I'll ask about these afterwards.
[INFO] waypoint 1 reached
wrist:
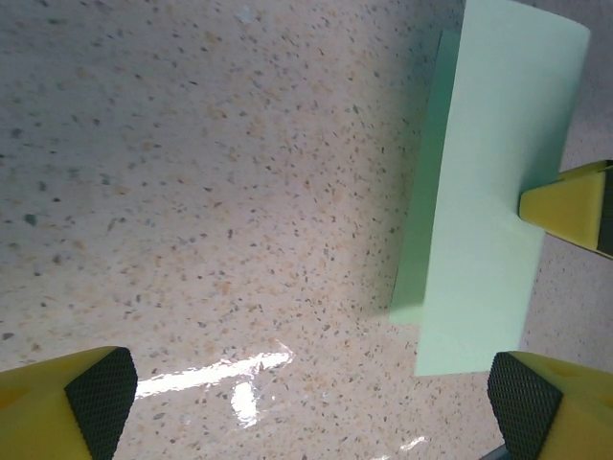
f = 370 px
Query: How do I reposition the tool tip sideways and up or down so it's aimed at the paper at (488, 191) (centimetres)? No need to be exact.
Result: 9 cm right and 0 cm up
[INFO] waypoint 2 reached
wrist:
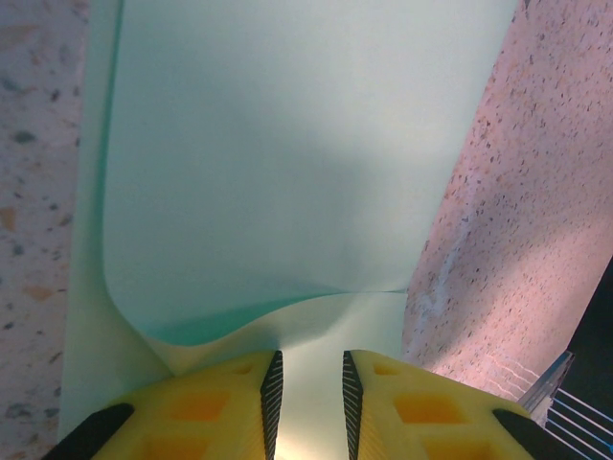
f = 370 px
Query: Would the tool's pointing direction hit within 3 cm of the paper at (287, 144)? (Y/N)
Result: N
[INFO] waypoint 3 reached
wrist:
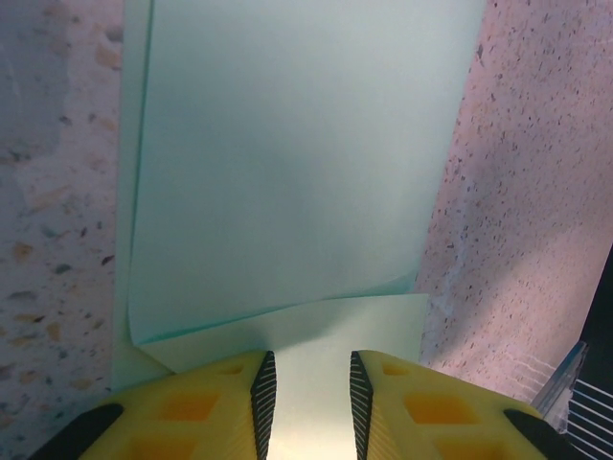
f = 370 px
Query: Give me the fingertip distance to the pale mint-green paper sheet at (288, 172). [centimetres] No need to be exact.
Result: 5 cm
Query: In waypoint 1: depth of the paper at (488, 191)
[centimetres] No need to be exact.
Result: 19 cm
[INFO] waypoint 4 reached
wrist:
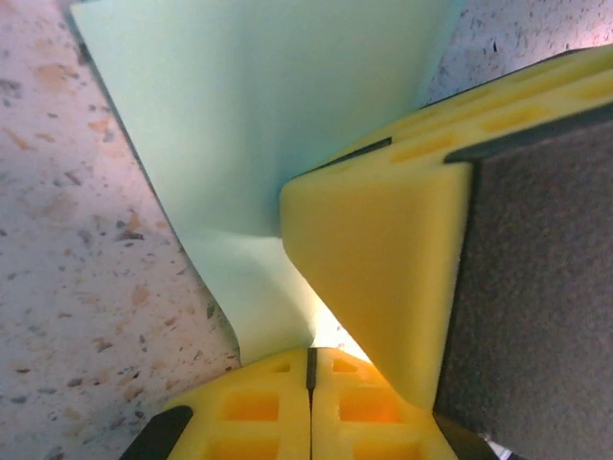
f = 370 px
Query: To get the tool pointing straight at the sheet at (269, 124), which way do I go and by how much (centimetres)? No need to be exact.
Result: 1 cm left and 6 cm up
